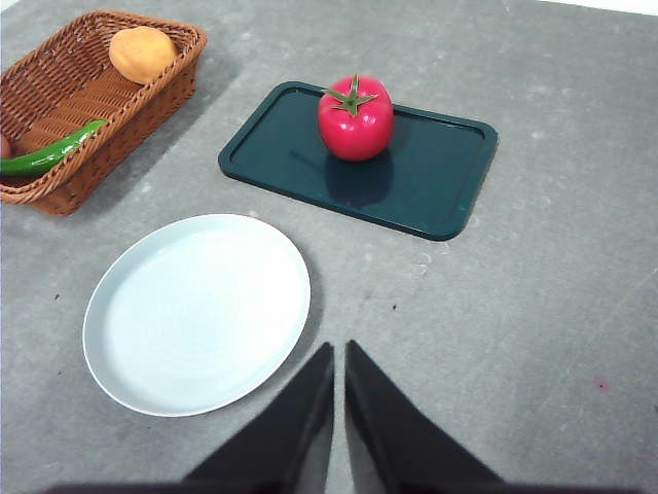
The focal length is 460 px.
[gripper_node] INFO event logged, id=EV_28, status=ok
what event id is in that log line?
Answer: EV_28
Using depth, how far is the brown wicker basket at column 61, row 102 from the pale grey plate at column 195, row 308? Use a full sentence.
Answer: The distance separating the brown wicker basket at column 61, row 102 and the pale grey plate at column 195, row 308 is roughly 0.368 m.
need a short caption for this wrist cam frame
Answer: Tabletop with toy-like produce and dishware
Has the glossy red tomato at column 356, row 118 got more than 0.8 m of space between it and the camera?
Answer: no
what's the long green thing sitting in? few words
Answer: The brown wicker basket
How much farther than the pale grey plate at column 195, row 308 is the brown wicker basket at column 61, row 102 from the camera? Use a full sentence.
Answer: The difference in camera distance, the brown wicker basket at column 61, row 102 minus the pale grey plate at column 195, row 308, is 0.182 m.
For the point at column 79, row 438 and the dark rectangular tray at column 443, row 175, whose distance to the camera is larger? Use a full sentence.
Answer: Comparing the point at column 79, row 438 with the dark rectangular tray at column 443, row 175, the object at greater depth is the dark rectangular tray at column 443, row 175.
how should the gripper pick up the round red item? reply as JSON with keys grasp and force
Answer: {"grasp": "close around the sides from above, clear of the leafy top", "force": "gentle"}
